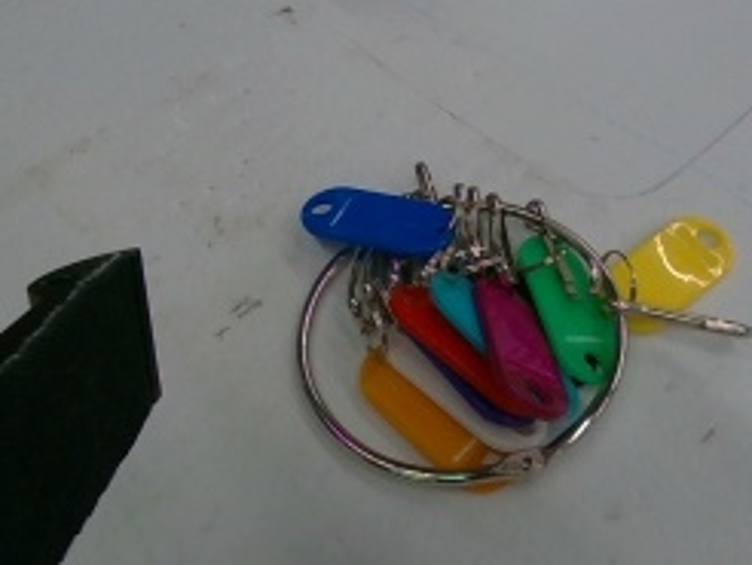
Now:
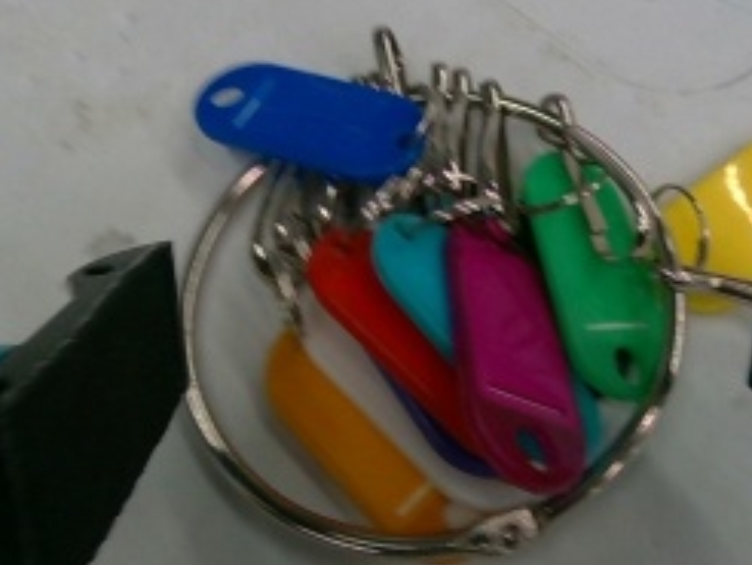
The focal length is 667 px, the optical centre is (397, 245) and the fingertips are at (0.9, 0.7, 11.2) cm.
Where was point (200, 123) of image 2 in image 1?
[305, 225]
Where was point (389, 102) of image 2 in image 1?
[430, 208]
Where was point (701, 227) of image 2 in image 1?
[635, 278]
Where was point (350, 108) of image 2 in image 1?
[404, 212]
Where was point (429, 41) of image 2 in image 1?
[449, 170]
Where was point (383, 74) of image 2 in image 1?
[423, 191]
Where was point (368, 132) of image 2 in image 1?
[418, 226]
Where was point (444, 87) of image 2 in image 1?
[463, 198]
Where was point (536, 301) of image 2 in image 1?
[532, 322]
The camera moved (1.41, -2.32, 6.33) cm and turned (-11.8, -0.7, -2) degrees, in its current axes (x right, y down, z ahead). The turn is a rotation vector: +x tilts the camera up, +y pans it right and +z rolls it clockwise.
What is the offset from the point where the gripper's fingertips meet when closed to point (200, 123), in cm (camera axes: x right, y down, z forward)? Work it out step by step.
In image 1: (305, 225)
Lens distortion: small
Without the rotation = (305, 225) rotated by (11.8, 0.7, 2) degrees = (314, 82)
Disparity in x = 314 − 200 = 114 px
Pixels from centre = 314 − 397 = -83 px
Depth = (focal length × move right − pixels from centre × move ahead) / disparity = (667 × 1.41 − (-83) × 6.33) / 114 = (940.47 − (-525.39)) / 114 = 1465.86 / 114 = 12.9 cm
Right of the camera = (x − centre x) × depth / focal length = (200 − 397) × 12.9 / 667 = -3.8 cm
Down from the camera = (y − centre y) × depth / focal length = (123 − 245) × 12.9 / 667 = -2.4 cm
From the fingertips = (right, down, depth) − fingertips = (-3.8, -2.4, 12.9) − (0.9, 0.7, 11.2) = (-4.7, -3.1, 1.7) cm
Is that point where the fingertips would close? no
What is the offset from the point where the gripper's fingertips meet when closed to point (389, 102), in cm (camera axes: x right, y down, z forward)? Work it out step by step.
In image 1: (430, 208)
Lens distortion: small
Without the rotation = (430, 208) rotated by (11.8, 0.7, 2) degrees = (443, 68)
Disparity in x = 443 − 389 = 54 px
Pixels from centre = 443 − 397 = 46 px
Depth = (focal length × move right − pixels from centre × move ahead) / disparity = (667 × 1.41 − 46 × 6.33) / 54 = (940.47 − 291.18) / 54 = 649.29 / 54 = 12.0 cm
Right of the camera = (x − centre x) × depth / focal length = (389 − 397) × 12.0 / 667 = -0.1 cm
Down from the camera = (y − centre y) × depth / focal length = (102 − 245) × 12.0 / 667 = -2.6 cm
From the fingertips = (right, down, depth) − fingertips = (-0.1, -2.6, 12.0) − (0.9, 0.7, 11.2) = (-1.0, -3.3, 0.8) cm
Is that point where the fingertips would close? no
